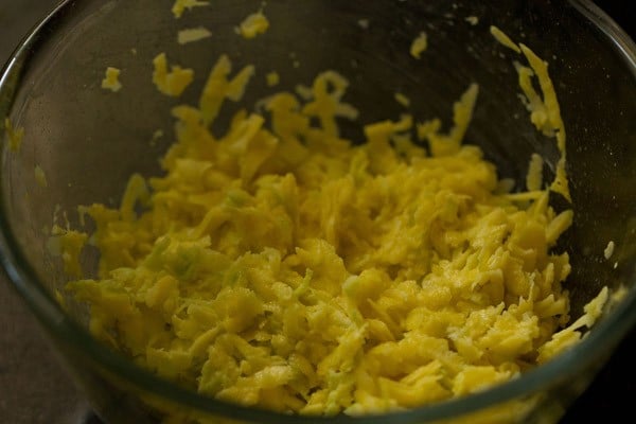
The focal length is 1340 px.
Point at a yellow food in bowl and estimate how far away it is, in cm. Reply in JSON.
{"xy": [330, 257], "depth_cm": 36.2}
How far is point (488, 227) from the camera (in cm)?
37.1
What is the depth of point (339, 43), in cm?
40.7
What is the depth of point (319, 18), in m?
0.402
